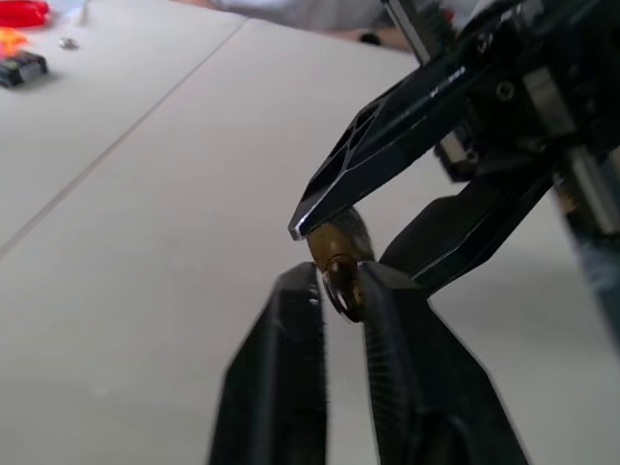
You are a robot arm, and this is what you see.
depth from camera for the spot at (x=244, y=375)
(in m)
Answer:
Around 0.066m.
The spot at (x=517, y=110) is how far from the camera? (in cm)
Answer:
Around 12.5cm.
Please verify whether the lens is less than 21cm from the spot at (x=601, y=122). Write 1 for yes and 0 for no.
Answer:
1
